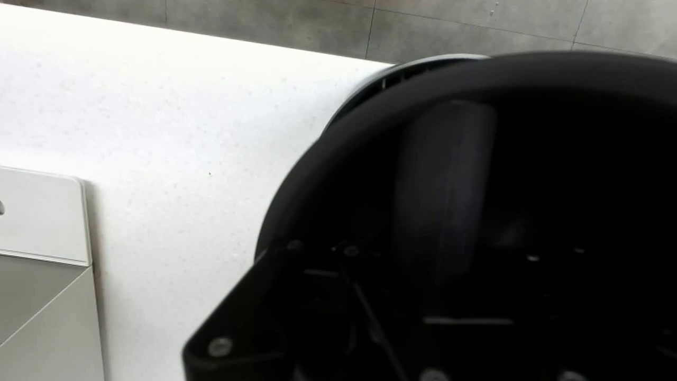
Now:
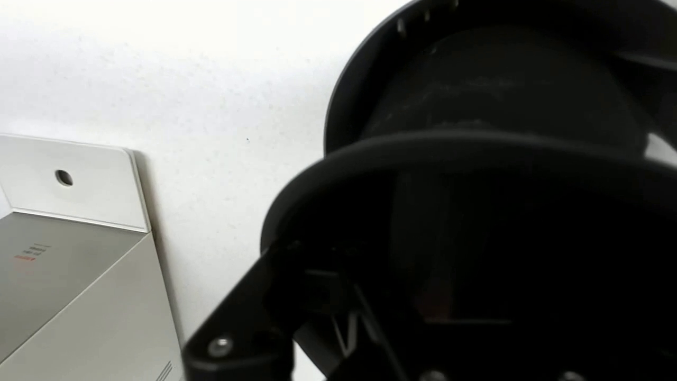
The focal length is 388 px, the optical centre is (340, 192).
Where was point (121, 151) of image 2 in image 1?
[72, 179]
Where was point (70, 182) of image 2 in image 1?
[2, 211]
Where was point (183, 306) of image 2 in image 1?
[116, 348]
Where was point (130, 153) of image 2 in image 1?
[81, 182]
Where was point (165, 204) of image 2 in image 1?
[110, 236]
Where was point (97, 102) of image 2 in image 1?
[47, 129]
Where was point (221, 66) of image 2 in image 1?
[191, 104]
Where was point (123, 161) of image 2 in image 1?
[72, 190]
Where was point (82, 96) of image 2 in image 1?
[31, 122]
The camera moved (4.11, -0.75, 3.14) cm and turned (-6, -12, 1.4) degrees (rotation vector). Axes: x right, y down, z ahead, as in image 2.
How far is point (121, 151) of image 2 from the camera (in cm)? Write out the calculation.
Match in image 1: (72, 179)
Lens distortion: small
Corrected for the turn = (72, 179) rotated by (6, 12, -1.4) degrees = (176, 147)
Parallax in x = 176 - 121 = 55 px
Pixels from centre = 176 - 340 = -164 px
Depth = (focal length · move right - pixels from centre · move ahead) / parallax = (388 · 4.11 - (-164) · 3.14) / 55 = (1594.68 - (-514.96)) / 55 = 2109.64 / 55 = 38.4 cm
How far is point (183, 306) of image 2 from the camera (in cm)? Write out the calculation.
Match in image 1: (116, 348)
Lens distortion: small
Corrected for the turn = (116, 348) rotated by (6, 12, -1.4) degrees = (222, 295)
Parallax in x = 222 - 183 = 39 px
Pixels from centre = 222 - 340 = -118 px
Depth = (focal length · move right - pixels from centre · move ahead) / parallax = (388 · 4.11 - (-118) · 3.14) / 39 = (1594.68 - (-370.52)) / 39 = 1965.2 / 39 = 50.4 cm
